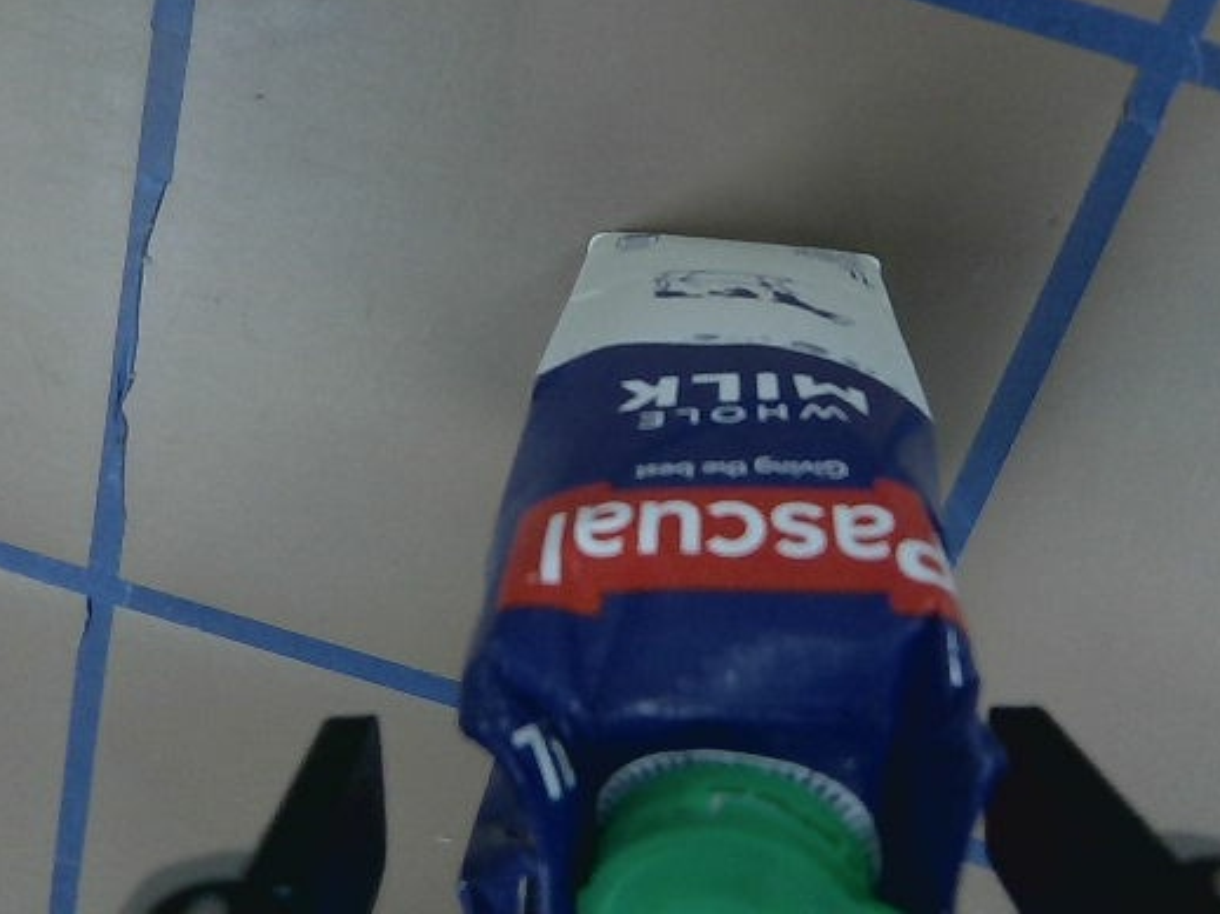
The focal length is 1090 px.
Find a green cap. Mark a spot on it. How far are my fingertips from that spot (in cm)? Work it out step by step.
Where the fingertips would meet: at (678, 746), depth ≈ 16.0 cm
Green cap: at (711, 830), depth ≈ 11.2 cm
Forward = object depth − fingertip depth = 11.2 − 16.0 = -4.8 cm
Right of the fingertips ≈ 0.0 cm
Down from the fingertips ≈ -0.9 cm
Total distance = √(forward² + right² + down²) = √((-4.8)² + 0.0² + (-0.9)²) = 4.9 cm
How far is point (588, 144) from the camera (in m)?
0.280
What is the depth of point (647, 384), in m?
0.167
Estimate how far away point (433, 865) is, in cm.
37.3
